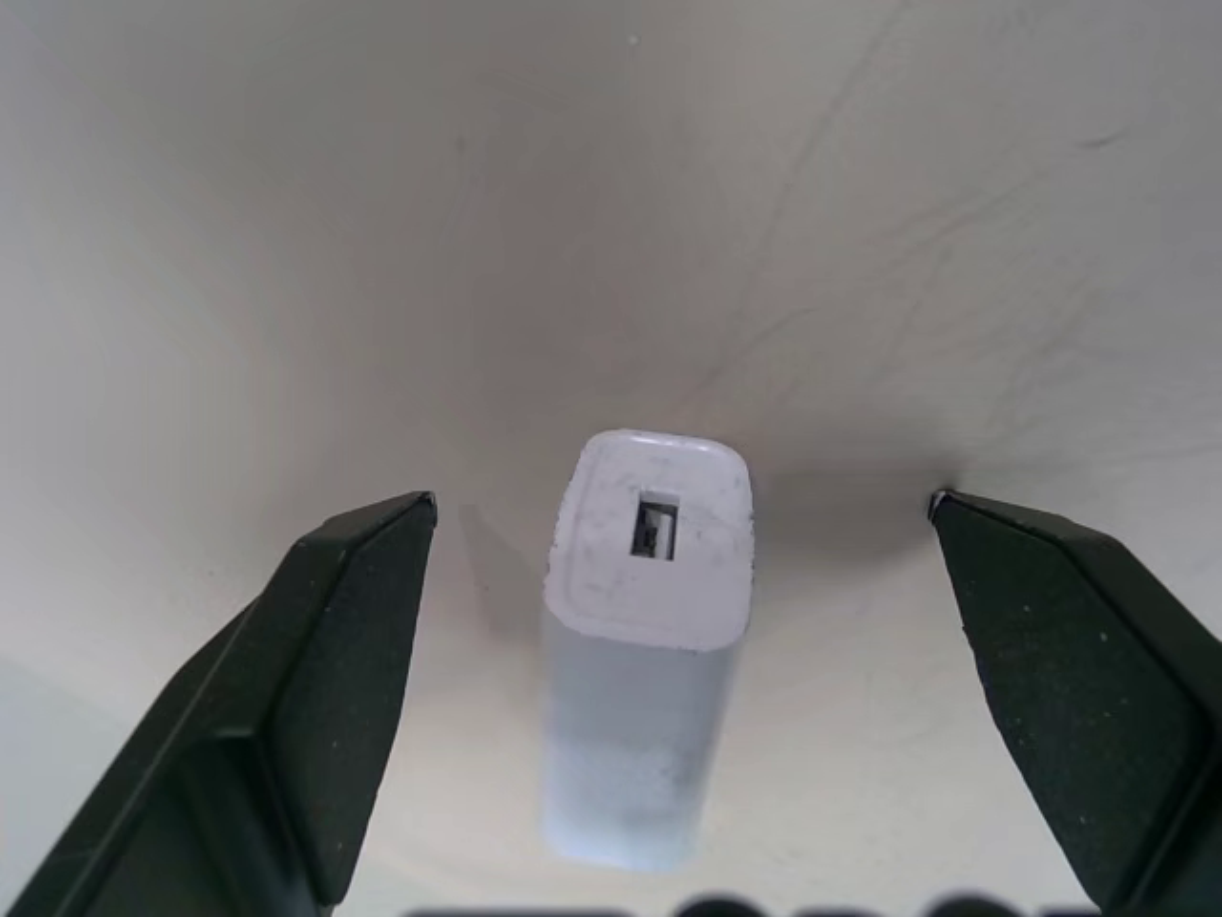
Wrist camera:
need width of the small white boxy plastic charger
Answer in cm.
2.0 centimeters
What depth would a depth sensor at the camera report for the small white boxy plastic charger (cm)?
8.2 centimeters
